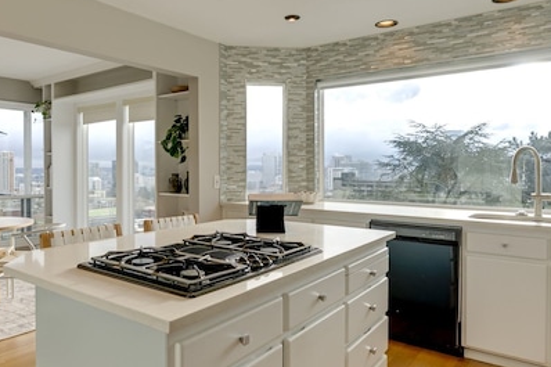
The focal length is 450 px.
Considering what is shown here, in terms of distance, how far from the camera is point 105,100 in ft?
18.9

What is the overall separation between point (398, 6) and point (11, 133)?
543cm

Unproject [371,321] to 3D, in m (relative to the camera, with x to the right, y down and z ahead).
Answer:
(0.45, 0.66, 2.12)

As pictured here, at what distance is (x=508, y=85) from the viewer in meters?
3.63

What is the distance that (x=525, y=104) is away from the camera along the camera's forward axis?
140 inches

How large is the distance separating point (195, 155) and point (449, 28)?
2.30 m

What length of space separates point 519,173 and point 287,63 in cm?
221

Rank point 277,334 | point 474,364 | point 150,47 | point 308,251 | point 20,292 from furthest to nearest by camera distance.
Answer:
point 20,292, point 150,47, point 474,364, point 308,251, point 277,334

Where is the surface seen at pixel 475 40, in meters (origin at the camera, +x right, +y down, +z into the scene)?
(1.50, -1.07, 3.63)

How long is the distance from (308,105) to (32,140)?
435 centimetres

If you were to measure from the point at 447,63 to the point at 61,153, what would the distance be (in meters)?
4.99

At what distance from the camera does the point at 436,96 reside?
395 cm

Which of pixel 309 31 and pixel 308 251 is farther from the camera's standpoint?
pixel 309 31

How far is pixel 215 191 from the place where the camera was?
162 inches

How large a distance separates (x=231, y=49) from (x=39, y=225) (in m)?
3.43

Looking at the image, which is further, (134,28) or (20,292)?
(20,292)

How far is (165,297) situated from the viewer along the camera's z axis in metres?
1.15

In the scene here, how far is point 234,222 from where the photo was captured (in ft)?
8.97

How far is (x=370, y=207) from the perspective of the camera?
3.91 m

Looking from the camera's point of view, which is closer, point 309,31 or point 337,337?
point 337,337

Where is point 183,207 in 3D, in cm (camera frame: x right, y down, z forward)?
(-90, 23, 427)

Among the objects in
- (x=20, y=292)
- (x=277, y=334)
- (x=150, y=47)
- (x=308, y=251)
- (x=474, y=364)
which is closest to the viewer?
(x=277, y=334)

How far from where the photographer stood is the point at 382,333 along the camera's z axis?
7.48ft
